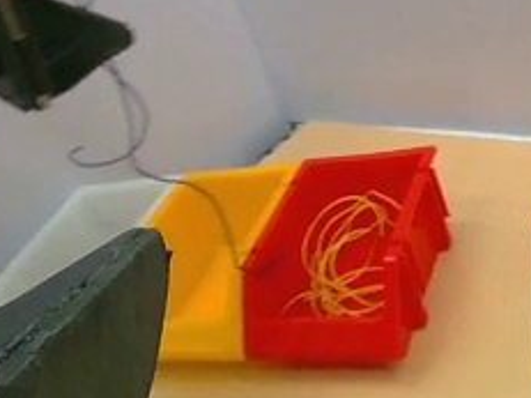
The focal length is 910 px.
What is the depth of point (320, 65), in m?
0.977
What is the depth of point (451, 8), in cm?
82.0
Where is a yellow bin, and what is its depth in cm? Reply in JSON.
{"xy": [194, 247], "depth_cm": 79.5}
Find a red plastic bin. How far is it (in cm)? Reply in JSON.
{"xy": [279, 334], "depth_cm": 64.3}
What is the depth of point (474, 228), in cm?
74.9
